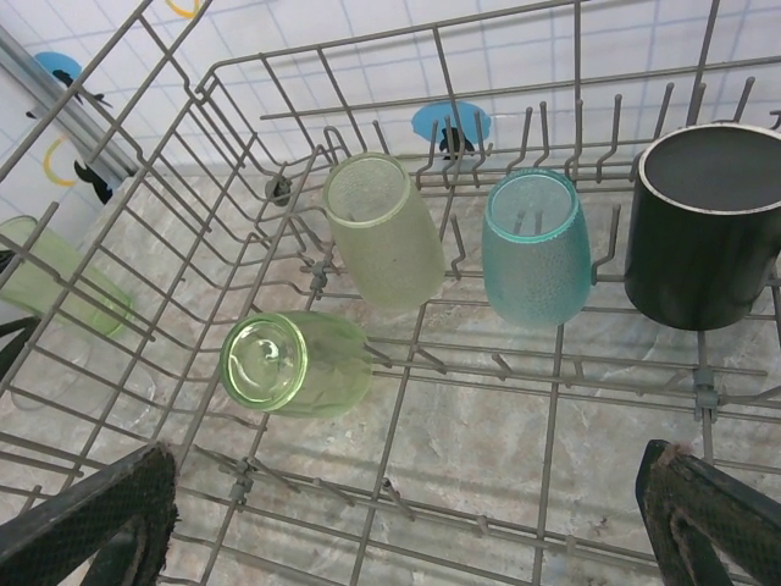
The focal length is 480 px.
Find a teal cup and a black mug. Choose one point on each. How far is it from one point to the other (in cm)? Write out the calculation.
Teal cup: at (536, 250), depth ≈ 27.9 cm
Black mug: at (708, 225), depth ≈ 24.6 cm
Offset in the image plane ≈ 8.1 cm
Depth offset = 27.9 - 24.6 = 3.3 cm
Distance = √(offset in the image plane² + depth offset²) = √(8.1² + 3.3²) = 8.7 cm
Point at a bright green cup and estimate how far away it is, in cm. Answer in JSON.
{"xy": [294, 361], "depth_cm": 30.4}
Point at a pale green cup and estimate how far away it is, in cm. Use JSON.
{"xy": [385, 233], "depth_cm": 30.6}
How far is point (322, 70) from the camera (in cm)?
51.2
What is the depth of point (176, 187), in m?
0.679
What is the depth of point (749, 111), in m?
0.398
